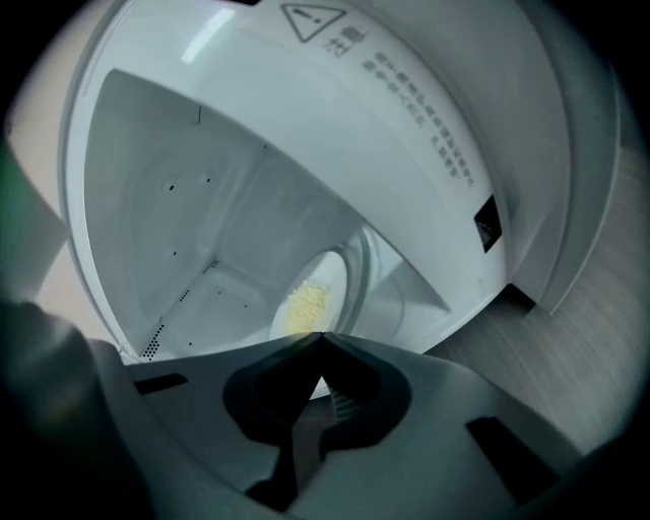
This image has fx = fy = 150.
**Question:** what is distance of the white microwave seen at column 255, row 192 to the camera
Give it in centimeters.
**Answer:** It's about 24.4 cm away.

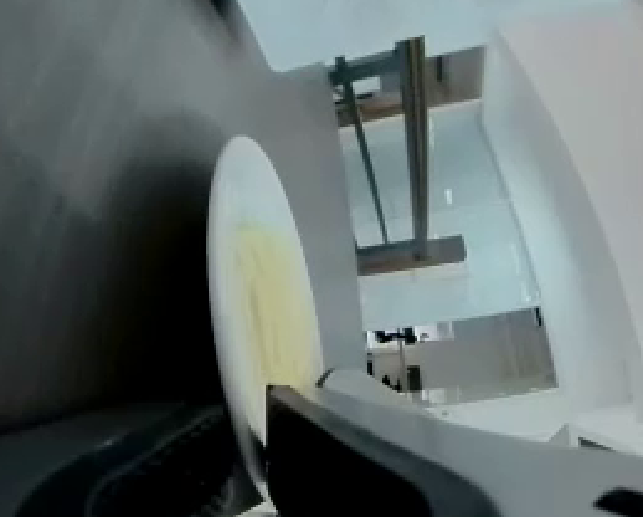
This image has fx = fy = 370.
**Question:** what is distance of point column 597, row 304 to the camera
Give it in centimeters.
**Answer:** It's about 271.5 cm away.

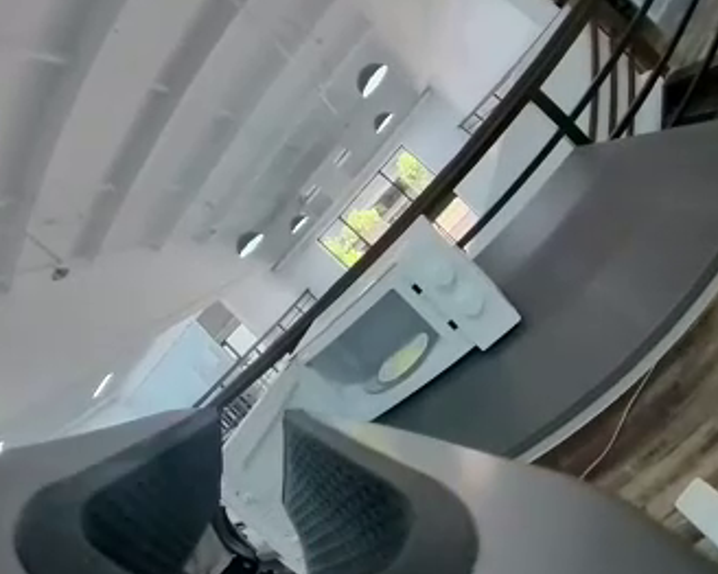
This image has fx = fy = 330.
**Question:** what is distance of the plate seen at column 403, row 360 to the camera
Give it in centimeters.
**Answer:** It's about 82.3 cm away.

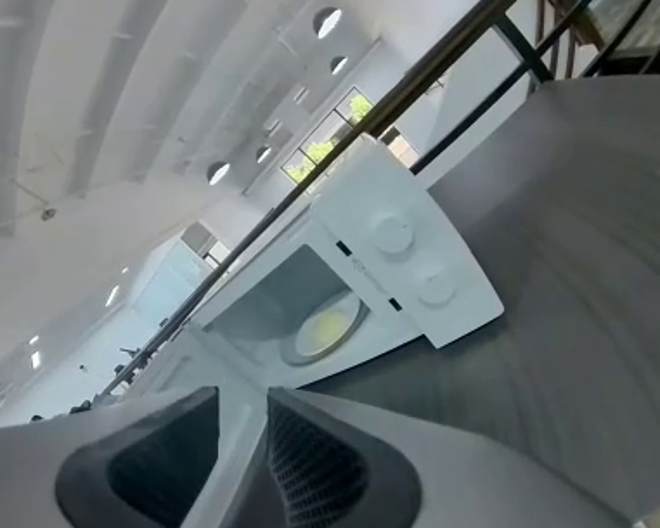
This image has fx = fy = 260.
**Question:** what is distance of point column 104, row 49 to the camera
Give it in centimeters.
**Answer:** It's about 169.2 cm away.

